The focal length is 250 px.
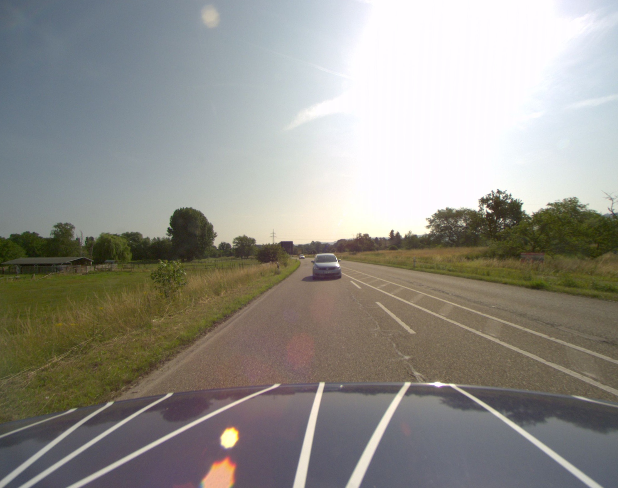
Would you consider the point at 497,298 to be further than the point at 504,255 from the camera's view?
No

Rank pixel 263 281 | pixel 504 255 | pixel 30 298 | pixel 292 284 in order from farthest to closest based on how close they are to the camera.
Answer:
pixel 504 255, pixel 30 298, pixel 263 281, pixel 292 284

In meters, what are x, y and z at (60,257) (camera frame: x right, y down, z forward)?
(-61.91, 3.73, 66.90)

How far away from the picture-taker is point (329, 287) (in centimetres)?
1232

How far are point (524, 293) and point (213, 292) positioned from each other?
1203cm

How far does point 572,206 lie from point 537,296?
42577 millimetres

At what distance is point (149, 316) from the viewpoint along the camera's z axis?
683 centimetres

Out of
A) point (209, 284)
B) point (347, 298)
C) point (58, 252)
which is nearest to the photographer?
point (347, 298)

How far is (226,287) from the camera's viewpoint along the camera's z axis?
12.8 meters

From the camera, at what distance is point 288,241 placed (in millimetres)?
65528

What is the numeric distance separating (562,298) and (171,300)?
40.1ft

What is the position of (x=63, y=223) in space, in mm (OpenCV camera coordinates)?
(-70841, -5664, 77896)

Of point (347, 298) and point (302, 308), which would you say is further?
point (347, 298)

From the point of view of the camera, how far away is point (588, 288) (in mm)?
8570

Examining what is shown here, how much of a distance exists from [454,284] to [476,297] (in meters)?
3.32

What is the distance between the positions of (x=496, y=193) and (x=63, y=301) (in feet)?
173

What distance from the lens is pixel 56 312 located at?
17445mm

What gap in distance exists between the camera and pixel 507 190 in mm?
36161

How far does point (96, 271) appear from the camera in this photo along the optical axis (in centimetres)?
6323

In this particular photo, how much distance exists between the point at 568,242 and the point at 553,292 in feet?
49.9

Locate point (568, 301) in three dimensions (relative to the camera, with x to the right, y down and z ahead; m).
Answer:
(7.70, 1.71, 7.02)

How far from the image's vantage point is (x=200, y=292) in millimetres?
10098
